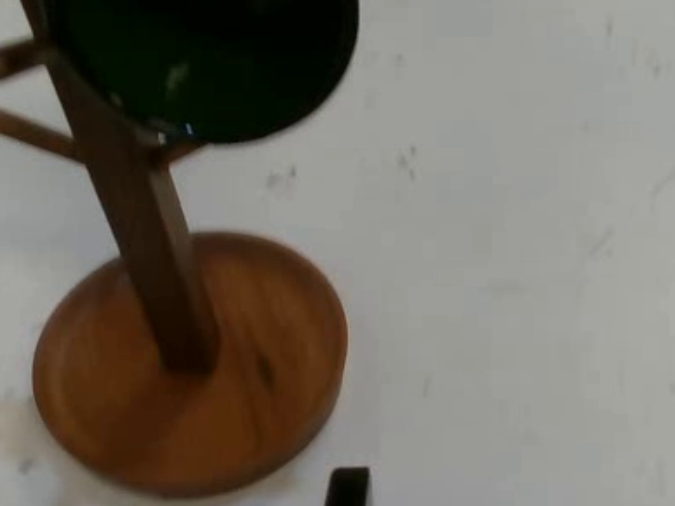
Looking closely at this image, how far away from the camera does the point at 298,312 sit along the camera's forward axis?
510 mm

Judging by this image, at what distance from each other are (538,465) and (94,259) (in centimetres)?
26.6

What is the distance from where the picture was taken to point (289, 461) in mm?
470

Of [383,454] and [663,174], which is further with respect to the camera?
[663,174]

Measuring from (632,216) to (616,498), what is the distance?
0.169 meters

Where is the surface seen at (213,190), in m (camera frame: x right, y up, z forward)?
(-0.069, 0.035, 0.600)

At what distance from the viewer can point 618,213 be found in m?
0.548

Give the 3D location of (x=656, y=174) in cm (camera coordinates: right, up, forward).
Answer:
(17.2, 4.3, 56.3)

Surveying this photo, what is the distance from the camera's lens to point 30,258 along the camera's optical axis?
584 millimetres

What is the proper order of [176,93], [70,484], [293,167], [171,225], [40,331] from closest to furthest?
[176,93] < [171,225] < [70,484] < [40,331] < [293,167]

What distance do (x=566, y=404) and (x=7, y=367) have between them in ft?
0.896

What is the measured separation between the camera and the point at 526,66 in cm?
64.0

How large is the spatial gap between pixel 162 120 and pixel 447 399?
211 millimetres

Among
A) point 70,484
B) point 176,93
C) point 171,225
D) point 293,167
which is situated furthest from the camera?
point 293,167

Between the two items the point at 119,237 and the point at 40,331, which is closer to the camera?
the point at 119,237

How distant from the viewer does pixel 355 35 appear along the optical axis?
0.316 m

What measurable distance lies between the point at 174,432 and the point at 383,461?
0.094 meters

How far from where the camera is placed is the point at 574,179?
0.569 meters

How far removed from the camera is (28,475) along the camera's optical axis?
1.593 feet

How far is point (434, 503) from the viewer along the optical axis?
445 millimetres

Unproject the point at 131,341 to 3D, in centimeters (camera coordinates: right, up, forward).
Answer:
(-9.8, -4.3, 50.8)

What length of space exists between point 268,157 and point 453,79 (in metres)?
0.124

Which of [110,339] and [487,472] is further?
[110,339]
